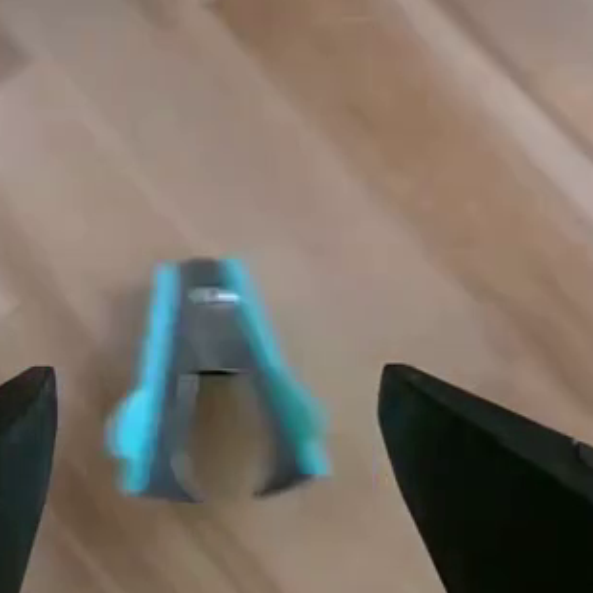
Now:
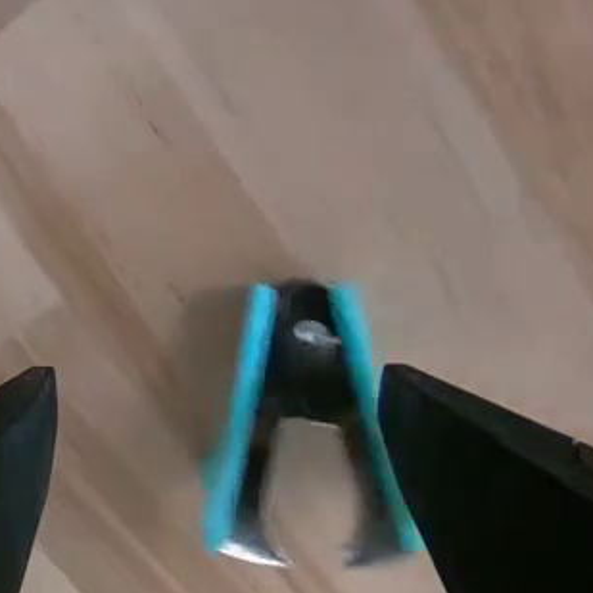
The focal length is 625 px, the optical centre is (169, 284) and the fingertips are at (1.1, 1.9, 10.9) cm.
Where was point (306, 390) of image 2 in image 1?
[209, 342]
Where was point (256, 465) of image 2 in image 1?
[169, 414]
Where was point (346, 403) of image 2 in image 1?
[248, 352]
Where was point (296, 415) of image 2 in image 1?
[203, 365]
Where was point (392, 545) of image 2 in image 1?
[293, 473]
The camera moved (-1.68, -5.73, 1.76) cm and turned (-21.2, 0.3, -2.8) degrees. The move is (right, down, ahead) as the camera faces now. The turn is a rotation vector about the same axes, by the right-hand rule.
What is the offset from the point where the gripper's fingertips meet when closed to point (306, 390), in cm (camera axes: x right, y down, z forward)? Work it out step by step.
In image 1: (209, 342)
Lens distortion: small
With the camera's turn undone = (209, 342) rotated by (21.2, -0.3, 2.8) degrees = (210, 108)
Disparity in y = 108 - 390 = -282 px
Pixels from centre = 108 - 284 = -176 px
Depth = (focal length * move down - pixels from centre * move ahead) / disparity = (625 * (-5.73) - (-176) * 1.76) / (-282) = (-3581.25 - (-309.76)) / (-282) = -3271.49 / (-282) = 11.6 cm
Right of the camera = (x - centre x) * depth / focal length = (306 - 169) * 11.6 / 625 = 2.5 cm
Down from the camera = (y - centre y) * depth / focal length = (390 - 284) * 11.6 / 625 = 2.0 cm
From the fingertips = (right, down, depth) - fingertips = (2.5, 2.0, 11.6) - (1.1, 1.9, 10.9) = (1.4, 0.1, 0.7) cm
Would the fingertips close on that exact spot? maybe
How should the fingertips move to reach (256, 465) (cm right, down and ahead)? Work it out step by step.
In image 1: (169, 414)
Lens distortion: small
With the camera's turn undone = (169, 414) rotated by (21.2, -0.3, 2.8) degrees = (165, 180)
Disparity in y = 180 - 465 = -285 px
Pixels from centre = 180 - 284 = -104 px
Depth = (focal length * move down - pixels from centre * move ahead) / disparity = (625 * (-5.73) - (-104) * 1.76) / (-285) = (-3581.25 - (-183.04)) / (-285) = -3398.21 / (-285) = 11.9 cm
Right of the camera = (x - centre x) * depth / focal length = (256 - 169) * 11.9 / 625 = 1.7 cm
Down from the camera = (y - centre y) * depth / focal length = (465 - 284) * 11.9 / 625 = 3.4 cm
From the fingertips = (right, down, depth) - fingertips = (1.7, 3.4, 11.9) - (1.1, 1.9, 10.9) = (0.6, 1.5, 1.0) cm
Would the fingertips close on that exact spot? no
